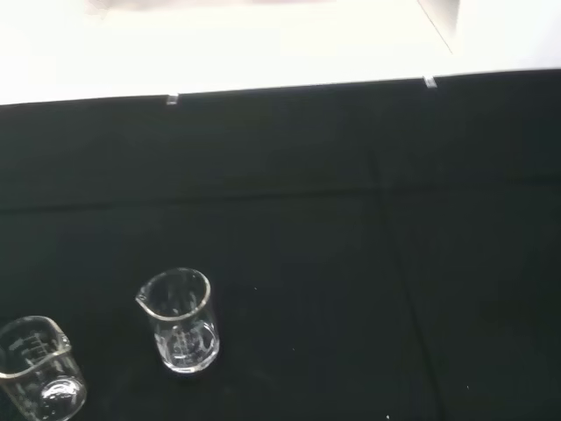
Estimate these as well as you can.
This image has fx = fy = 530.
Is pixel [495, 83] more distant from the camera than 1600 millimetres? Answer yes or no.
no
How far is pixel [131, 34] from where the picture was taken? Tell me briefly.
Pixel [131, 34] lies at roughly 1191 millimetres from the camera.
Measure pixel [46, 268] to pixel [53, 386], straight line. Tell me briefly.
The Euclidean distance from pixel [46, 268] to pixel [53, 386] measures 215 millimetres.
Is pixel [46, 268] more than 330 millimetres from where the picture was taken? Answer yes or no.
yes
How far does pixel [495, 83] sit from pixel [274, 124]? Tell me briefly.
distance from pixel [274, 124] to pixel [495, 83] is roughly 437 millimetres
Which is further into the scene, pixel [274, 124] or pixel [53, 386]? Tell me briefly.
Between pixel [274, 124] and pixel [53, 386], the one lying at greater depth is pixel [274, 124].
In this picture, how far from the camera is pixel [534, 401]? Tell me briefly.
Pixel [534, 401] is at a depth of 533 millimetres.
